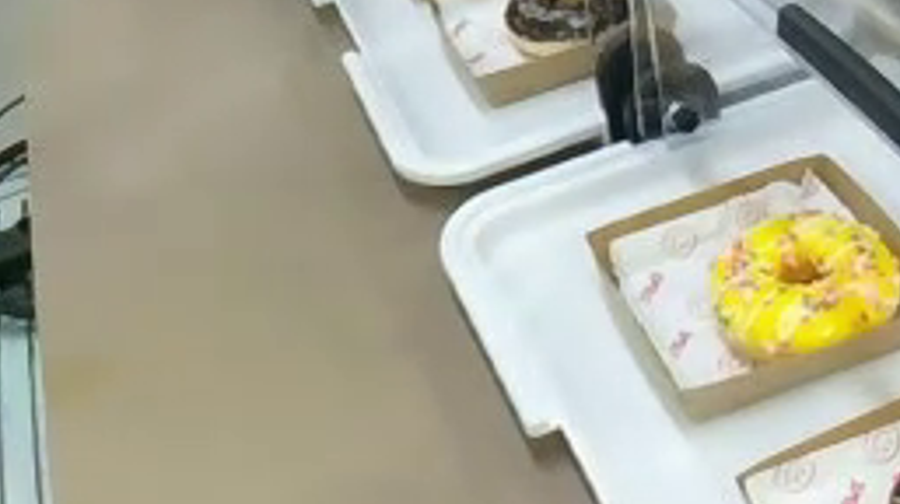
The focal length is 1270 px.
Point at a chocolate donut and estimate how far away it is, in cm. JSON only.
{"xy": [572, 1], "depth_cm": 85.2}
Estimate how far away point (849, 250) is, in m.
0.599
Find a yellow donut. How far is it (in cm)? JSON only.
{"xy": [814, 281], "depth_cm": 59.4}
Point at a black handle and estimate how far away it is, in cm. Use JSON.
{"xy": [807, 36], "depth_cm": 45.7}
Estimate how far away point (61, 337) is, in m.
0.745
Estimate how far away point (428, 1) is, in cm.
93.2
